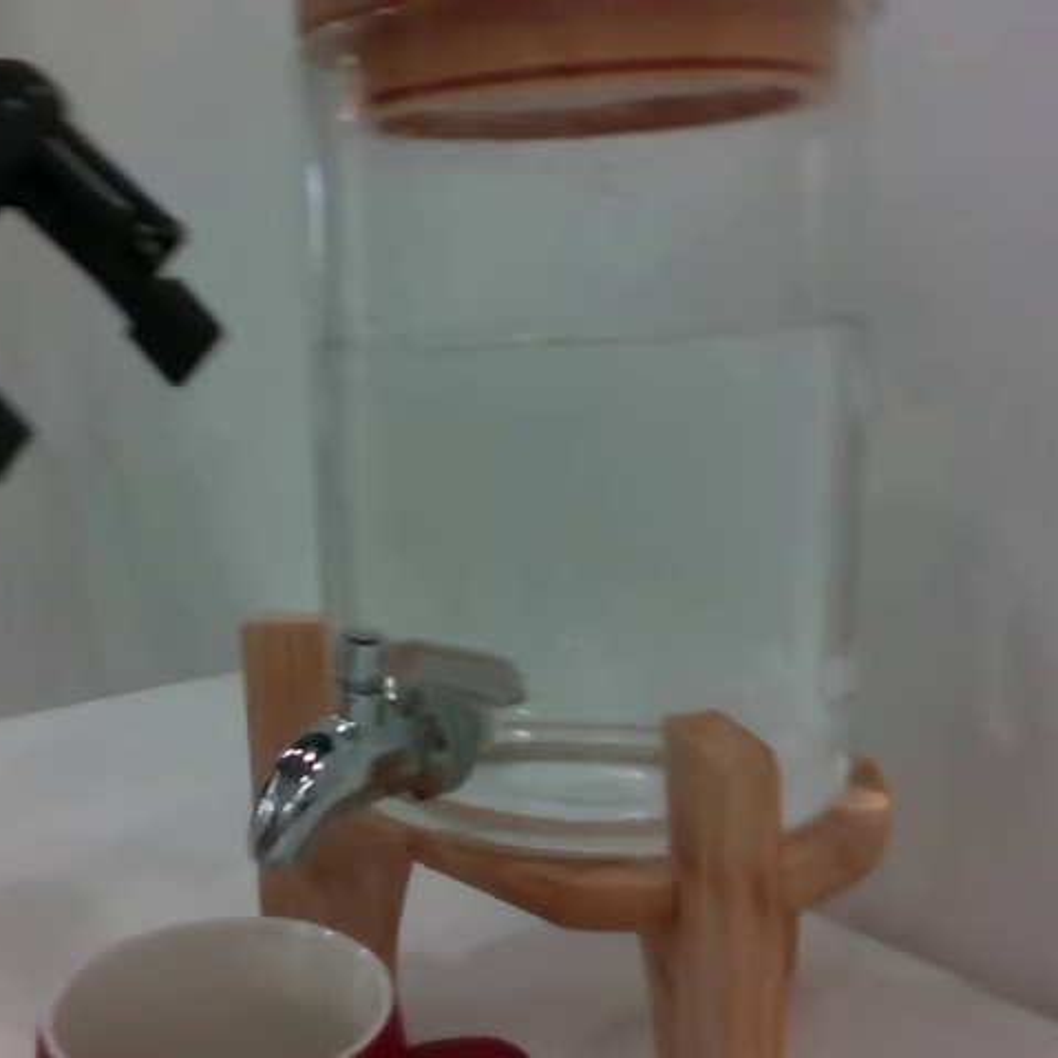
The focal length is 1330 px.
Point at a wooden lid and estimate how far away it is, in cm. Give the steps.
Position in the image: (584, 51)
Edge pixels: (354, 69), (833, 69)
Apparent size = 833 - 354 = 479 px
Actual size: about 11.8 cm
Depth = focal length * actual size / apparent size = 1330 * 11.8 / 479 = 32.8 cm
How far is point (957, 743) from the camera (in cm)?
49.4
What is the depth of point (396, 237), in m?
0.345
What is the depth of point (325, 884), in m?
0.451
